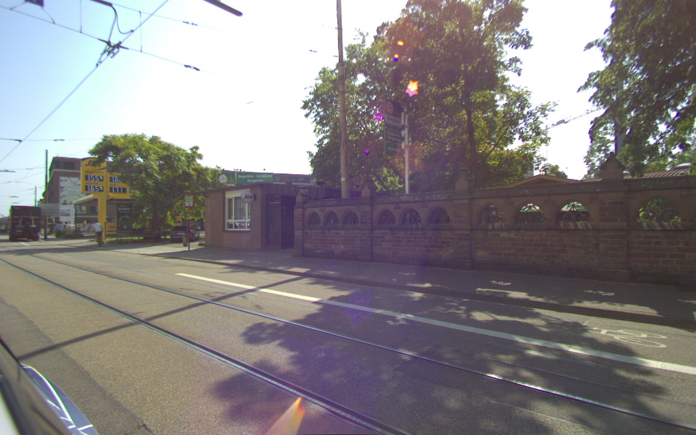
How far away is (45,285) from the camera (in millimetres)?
9250

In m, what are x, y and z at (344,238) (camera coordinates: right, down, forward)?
(0.05, 0.80, 13.37)

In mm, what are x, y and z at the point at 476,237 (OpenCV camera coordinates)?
(3780, 573, 10175)

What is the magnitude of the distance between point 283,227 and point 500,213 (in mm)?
10487

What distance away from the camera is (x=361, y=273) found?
10.6 metres

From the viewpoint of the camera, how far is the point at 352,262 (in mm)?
12630

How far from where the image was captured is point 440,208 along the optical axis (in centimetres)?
1110

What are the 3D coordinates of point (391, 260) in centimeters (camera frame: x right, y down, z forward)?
(161, 142, 1190)

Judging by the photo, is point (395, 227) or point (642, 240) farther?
point (395, 227)

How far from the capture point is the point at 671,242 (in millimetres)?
7525

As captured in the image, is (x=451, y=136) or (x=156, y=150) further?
(x=156, y=150)

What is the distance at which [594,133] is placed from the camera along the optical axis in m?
15.3

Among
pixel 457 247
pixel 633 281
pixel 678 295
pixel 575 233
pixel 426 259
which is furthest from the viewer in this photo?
pixel 426 259

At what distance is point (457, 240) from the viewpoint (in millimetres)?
10481

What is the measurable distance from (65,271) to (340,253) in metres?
9.49

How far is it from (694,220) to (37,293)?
14183 mm

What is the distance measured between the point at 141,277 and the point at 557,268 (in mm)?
11335

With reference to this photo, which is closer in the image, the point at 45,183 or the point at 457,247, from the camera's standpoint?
the point at 457,247

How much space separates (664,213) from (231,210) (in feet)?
62.7

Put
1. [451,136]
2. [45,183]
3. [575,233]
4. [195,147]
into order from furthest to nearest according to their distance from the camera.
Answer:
[45,183], [195,147], [451,136], [575,233]

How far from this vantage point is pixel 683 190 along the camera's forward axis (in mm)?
7392

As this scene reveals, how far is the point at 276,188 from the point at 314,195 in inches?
111

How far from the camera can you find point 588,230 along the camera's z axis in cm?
845
